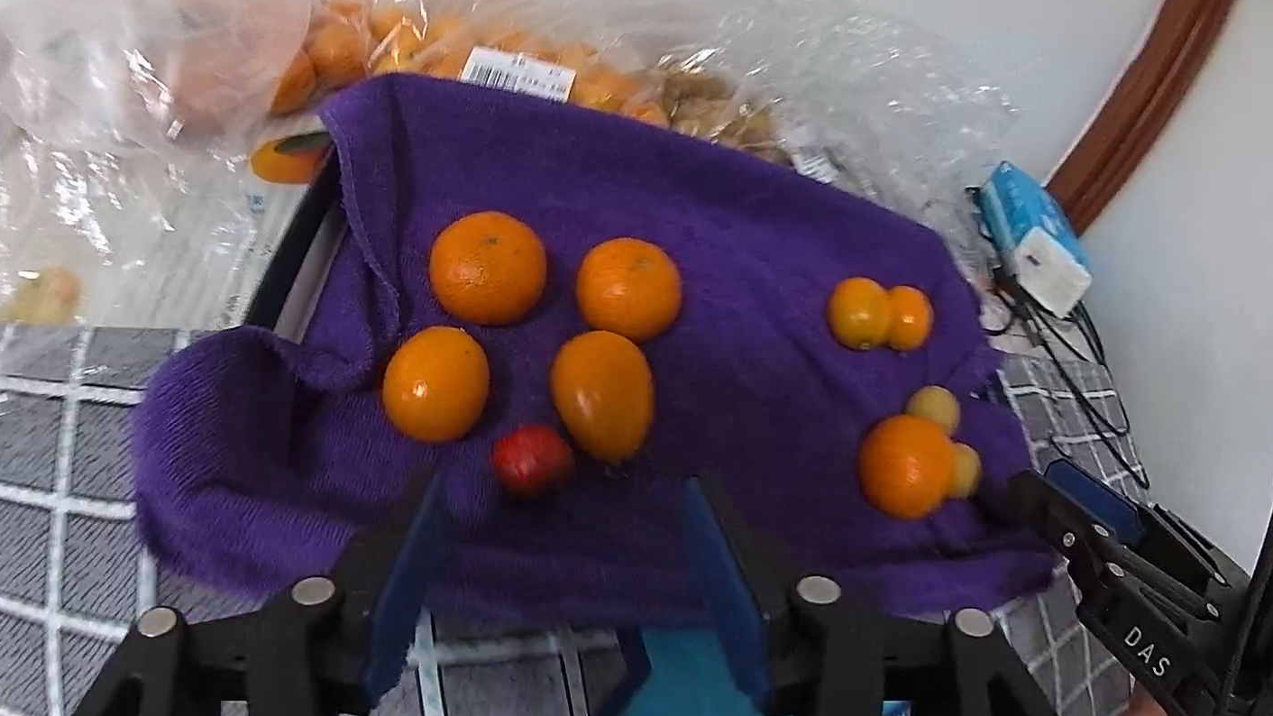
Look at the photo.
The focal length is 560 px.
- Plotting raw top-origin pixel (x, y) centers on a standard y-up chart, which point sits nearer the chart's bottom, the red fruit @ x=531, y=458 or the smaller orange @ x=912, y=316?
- The smaller orange.
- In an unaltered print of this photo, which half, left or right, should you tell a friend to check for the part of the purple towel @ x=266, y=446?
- Left.
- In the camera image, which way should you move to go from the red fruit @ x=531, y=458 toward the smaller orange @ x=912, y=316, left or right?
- Right.
